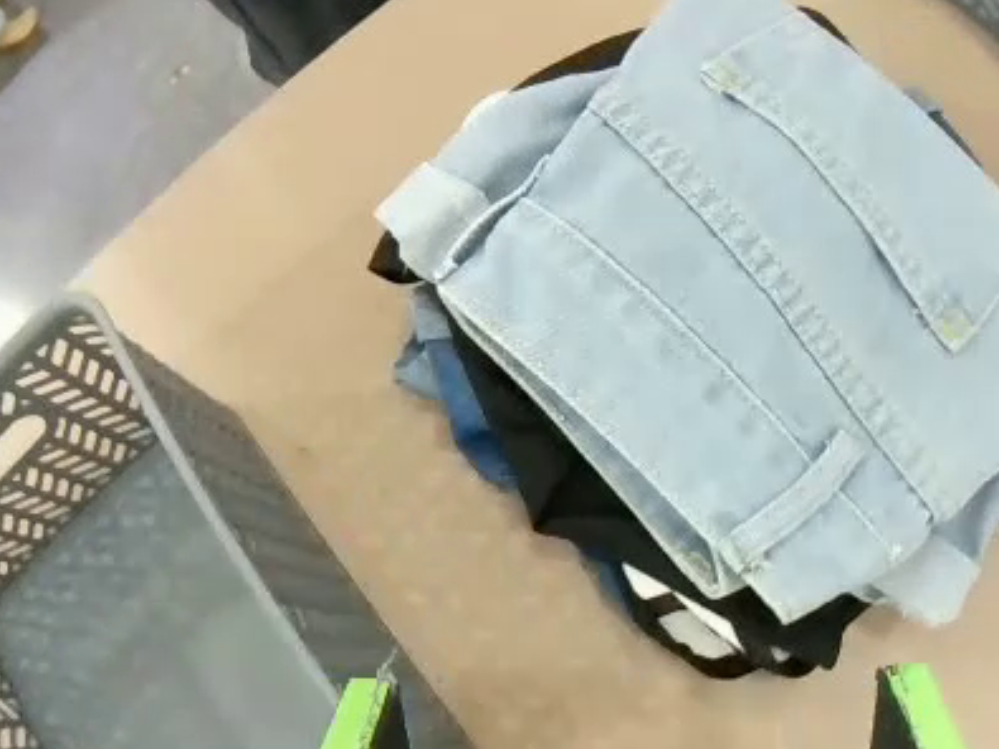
Robot gripper fingers open to 50 centimeters: is the light denim garment at pixel (775,304) too wide to fit between them? Write 1 for yes and 0 for no.
Answer: 0
Right or left: which way would the light denim garment at pixel (775,304) need to move to be horizontally centred in the frame?
Answer: left
